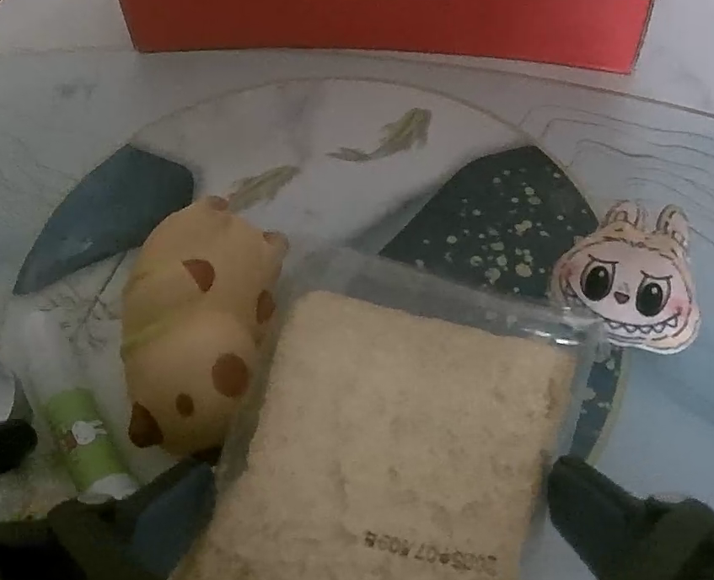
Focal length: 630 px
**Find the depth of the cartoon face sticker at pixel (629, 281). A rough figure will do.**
7 inches.

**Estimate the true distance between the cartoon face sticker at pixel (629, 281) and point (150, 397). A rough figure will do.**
Close to 6 inches.

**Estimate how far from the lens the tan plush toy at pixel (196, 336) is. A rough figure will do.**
It's roughly 7 inches from the lens.

